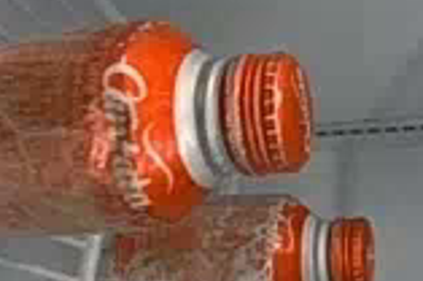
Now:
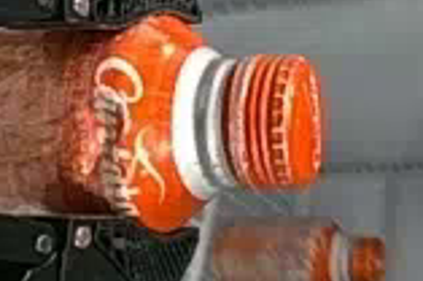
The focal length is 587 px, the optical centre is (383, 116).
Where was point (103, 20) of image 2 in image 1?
moved
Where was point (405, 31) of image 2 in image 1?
out of view
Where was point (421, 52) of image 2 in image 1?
out of view
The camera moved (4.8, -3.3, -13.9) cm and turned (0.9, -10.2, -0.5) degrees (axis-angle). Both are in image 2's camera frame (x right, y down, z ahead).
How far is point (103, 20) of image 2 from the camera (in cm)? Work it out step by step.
In image 1: it moved, so can't triangulate
Depth by eye ≈ 14.1 cm
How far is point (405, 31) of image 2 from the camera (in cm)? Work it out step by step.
In image 1: out of view, so can't triangulate
Depth by eye ≈ 39.0 cm
